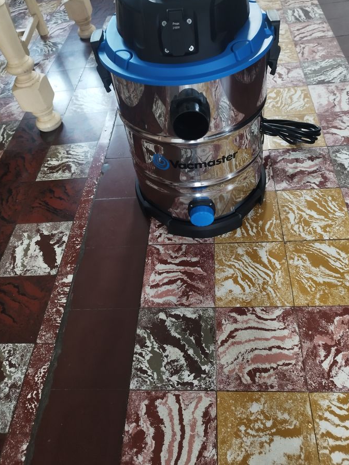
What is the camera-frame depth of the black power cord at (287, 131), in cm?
110.0
